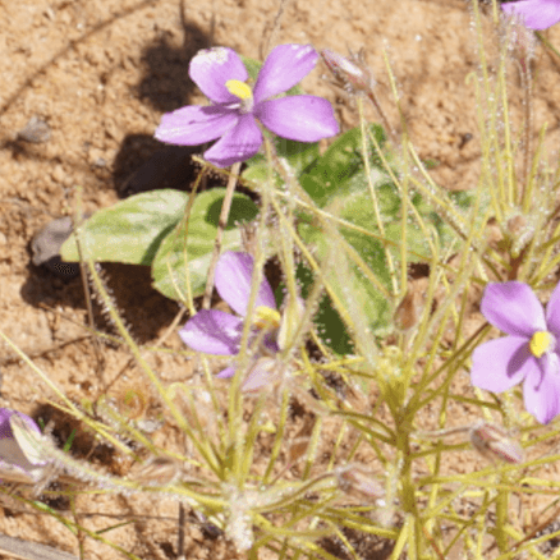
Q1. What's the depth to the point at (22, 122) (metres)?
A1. I'd estimate 0.245 metres.

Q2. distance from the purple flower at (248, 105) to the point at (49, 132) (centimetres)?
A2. Just about 8.8 centimetres.

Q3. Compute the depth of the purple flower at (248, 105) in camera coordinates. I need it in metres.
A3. Roughly 0.172 metres.

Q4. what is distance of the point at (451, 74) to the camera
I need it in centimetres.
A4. Approximately 26.2 centimetres.

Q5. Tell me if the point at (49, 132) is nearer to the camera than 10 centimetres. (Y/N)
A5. N.

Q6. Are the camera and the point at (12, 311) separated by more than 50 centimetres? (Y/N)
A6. N.

